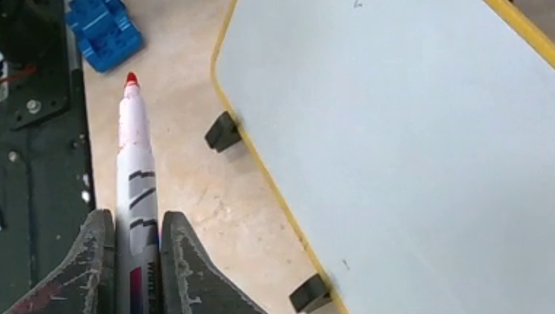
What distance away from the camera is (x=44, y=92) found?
602mm

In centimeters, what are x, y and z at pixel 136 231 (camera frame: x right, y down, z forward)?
(-2.8, 1.5, 12.2)

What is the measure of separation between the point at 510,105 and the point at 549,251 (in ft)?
0.205

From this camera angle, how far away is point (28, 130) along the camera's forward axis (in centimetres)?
59.2

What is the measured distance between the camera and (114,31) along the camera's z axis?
591mm

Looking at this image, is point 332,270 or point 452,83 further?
point 332,270

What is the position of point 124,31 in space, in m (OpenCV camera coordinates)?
(-0.145, -0.119, 0.582)

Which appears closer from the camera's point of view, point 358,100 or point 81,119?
point 358,100

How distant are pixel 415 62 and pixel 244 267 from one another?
0.212 meters

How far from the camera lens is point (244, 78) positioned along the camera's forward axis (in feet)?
1.602

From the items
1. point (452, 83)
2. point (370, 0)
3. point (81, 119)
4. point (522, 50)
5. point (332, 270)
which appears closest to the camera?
point (522, 50)

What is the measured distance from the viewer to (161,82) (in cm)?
57.1

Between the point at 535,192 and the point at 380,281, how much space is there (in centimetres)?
12.5

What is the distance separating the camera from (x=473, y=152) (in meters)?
0.311

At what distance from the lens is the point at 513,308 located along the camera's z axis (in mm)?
304

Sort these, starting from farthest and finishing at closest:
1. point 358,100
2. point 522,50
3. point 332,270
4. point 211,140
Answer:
1. point 211,140
2. point 332,270
3. point 358,100
4. point 522,50

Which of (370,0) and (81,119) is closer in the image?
(370,0)

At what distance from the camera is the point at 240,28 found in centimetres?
47.6

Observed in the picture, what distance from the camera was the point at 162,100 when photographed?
1.846ft

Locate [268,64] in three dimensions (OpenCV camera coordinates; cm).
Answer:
(-0.9, -6.6, 45.5)

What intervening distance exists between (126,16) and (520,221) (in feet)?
1.360

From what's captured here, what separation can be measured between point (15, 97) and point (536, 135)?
1.647ft

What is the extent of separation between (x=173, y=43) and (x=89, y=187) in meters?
0.157
